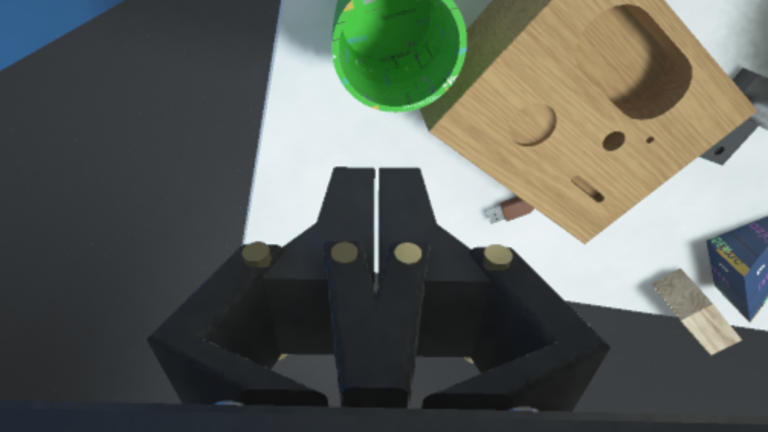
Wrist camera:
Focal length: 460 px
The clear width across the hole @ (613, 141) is 1.4 cm.
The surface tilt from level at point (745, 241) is 90 degrees.
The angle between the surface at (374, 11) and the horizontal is 0 degrees.
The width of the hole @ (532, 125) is 2.8 cm.
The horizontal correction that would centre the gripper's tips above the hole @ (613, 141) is 16.8 cm.
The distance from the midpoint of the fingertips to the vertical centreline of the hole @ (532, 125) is 11.6 cm.
